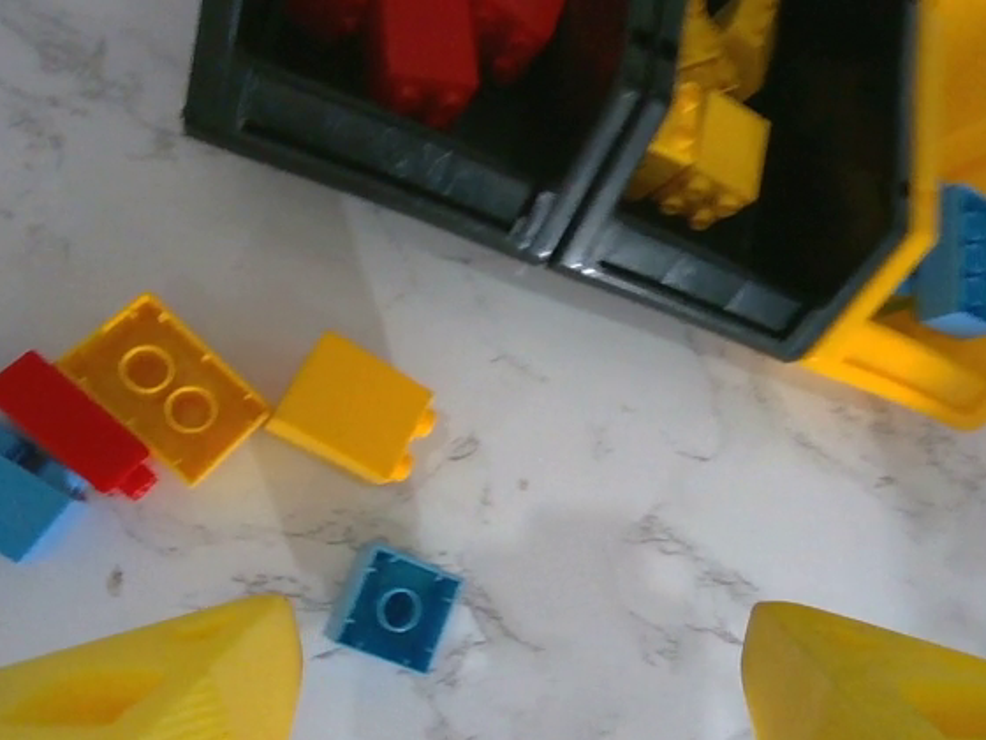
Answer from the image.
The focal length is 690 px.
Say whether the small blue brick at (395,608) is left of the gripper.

Yes.

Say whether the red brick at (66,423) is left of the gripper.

Yes.

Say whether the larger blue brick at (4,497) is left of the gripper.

Yes.

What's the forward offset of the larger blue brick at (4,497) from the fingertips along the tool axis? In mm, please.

Roughly 63mm.

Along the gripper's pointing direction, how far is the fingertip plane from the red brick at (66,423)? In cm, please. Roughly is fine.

8cm more.

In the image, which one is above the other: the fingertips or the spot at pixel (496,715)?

The fingertips appear above the spot at pixel (496,715) in the image.

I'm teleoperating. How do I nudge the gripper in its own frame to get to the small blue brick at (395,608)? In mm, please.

Shift 40mm left, 83mm down and 87mm forward.

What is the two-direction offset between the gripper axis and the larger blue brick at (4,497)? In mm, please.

It's 125mm left and 25mm down.

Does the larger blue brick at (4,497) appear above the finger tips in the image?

Yes.

